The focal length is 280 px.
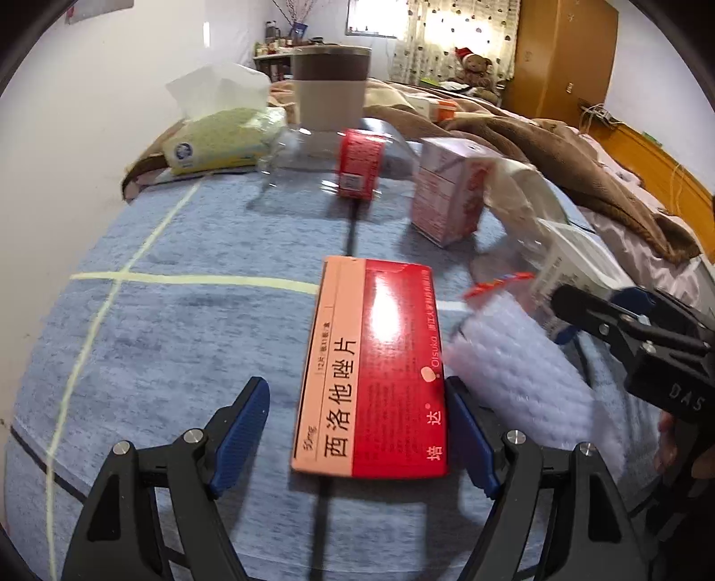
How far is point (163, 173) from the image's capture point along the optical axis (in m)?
0.263

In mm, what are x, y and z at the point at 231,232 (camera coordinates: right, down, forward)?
(-89, -55, 182)

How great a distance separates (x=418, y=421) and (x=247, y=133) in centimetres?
28.9

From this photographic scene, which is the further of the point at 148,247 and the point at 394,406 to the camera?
the point at 148,247

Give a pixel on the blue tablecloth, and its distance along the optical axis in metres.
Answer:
[187, 340], 0.128 metres

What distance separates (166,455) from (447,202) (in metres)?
0.192

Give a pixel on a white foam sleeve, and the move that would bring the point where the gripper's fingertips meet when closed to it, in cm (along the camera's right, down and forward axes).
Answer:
[527, 380], offset (6.2, -0.9, -4.9)

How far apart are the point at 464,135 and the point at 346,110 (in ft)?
1.290

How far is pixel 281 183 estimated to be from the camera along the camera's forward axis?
229mm

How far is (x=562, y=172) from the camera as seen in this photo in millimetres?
463

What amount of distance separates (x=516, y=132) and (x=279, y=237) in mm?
671

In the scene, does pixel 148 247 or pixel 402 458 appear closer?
pixel 402 458

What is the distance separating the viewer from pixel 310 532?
3.19 inches

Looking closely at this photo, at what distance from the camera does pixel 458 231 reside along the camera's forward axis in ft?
0.604

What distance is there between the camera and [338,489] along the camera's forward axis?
0.094 metres

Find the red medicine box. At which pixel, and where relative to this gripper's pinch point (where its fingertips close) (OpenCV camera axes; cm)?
(375,371), offset (0.9, -0.9, -2.2)

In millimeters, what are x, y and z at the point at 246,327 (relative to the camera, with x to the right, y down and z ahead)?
(-55, 10, 136)

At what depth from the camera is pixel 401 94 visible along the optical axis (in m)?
0.611

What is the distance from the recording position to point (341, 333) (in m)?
0.119

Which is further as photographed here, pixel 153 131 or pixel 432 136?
pixel 153 131
